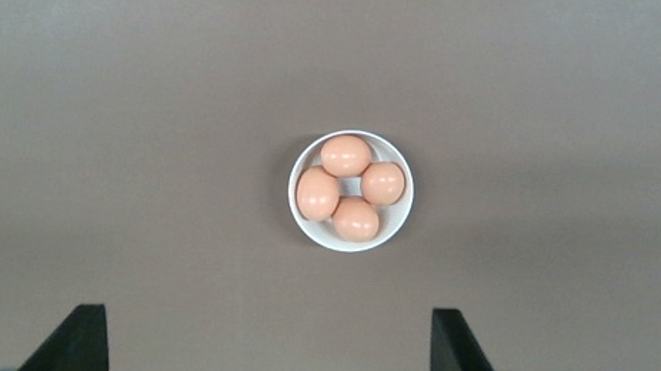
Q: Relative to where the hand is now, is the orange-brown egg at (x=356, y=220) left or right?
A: right
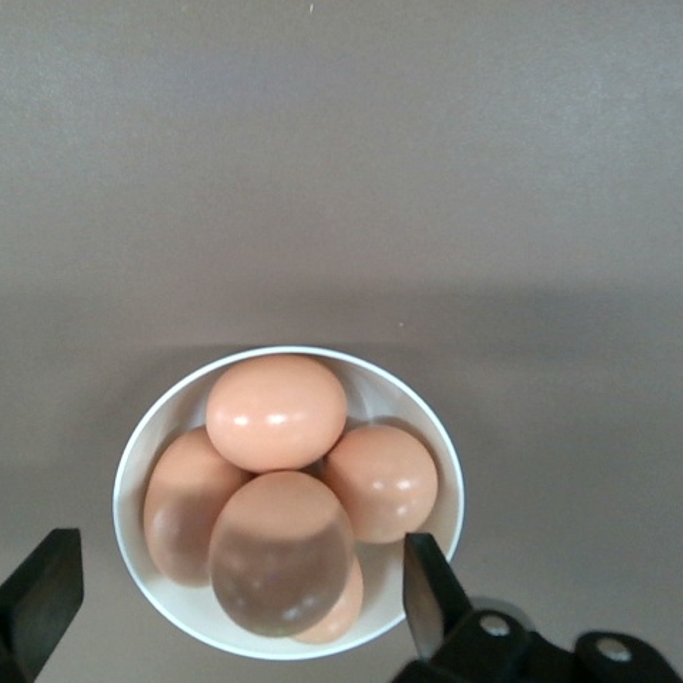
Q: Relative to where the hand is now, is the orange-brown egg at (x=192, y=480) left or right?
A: left
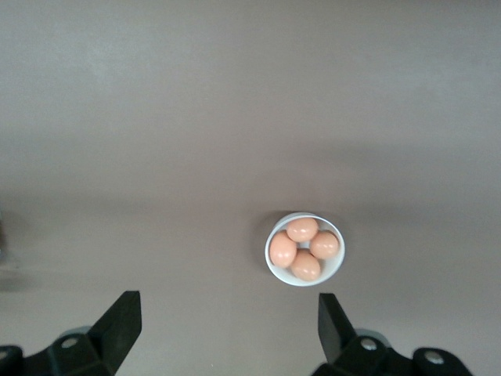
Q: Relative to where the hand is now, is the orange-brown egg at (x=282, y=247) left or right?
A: right
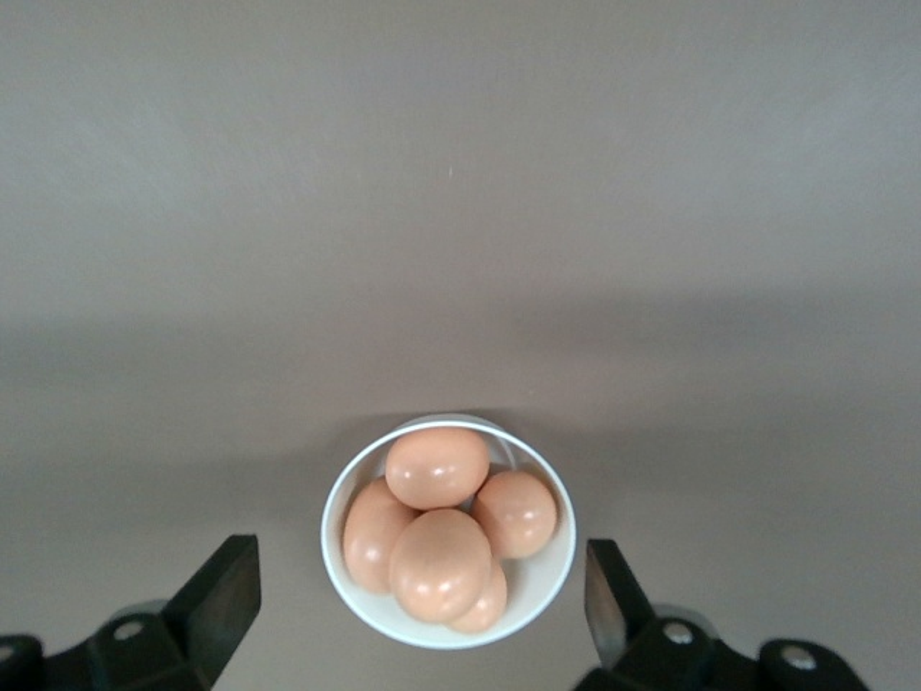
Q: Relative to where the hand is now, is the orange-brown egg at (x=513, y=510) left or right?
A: right
